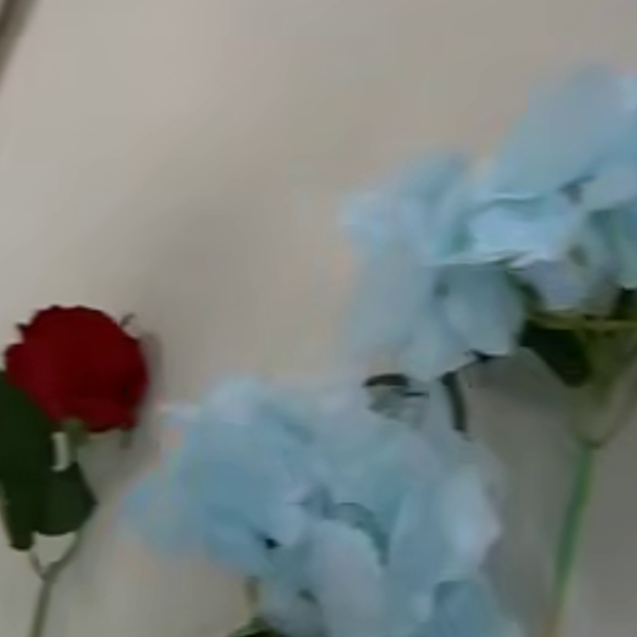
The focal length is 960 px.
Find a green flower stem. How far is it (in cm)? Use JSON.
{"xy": [582, 482], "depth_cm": 33.6}
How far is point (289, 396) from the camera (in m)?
0.350
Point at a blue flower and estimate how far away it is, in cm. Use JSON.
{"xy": [418, 291], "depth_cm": 27.2}
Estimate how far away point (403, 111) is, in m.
0.446
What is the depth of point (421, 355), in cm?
28.1
